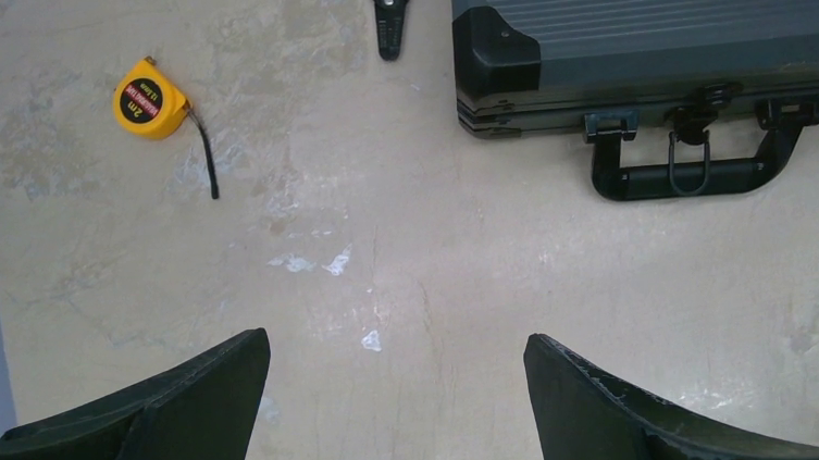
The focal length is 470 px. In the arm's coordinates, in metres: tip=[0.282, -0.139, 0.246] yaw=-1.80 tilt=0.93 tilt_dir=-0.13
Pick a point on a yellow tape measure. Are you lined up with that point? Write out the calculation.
Yellow tape measure: pixel (152, 108)
Where the gripper would land if it went straight down: (447, 317)
Gap right in the picture ≈ -0.249 m
Gap up in the picture ≈ 0.176 m
Picture right, in the arm's axes = (cos(yaw), sin(yaw)) = (cos(-1.80), sin(-1.80)) = (-0.227, -0.974)
Picture up, in the arm's axes = (-sin(yaw), cos(yaw)) = (0.974, -0.227)
Move = gap right × picture right + gap up × picture up = -0.249 × (-0.227, -0.974) + 0.176 × (0.974, -0.227) = (0.228, 0.203) m
New position = tip + move = (0.282, -0.139) + (0.228, 0.203) = (0.510, 0.064) m
Distance to move = √(0.228² + 0.203²) = 0.305 m
Lined up (within 0.02 m)? 0.305 ≥ 0.02, so no
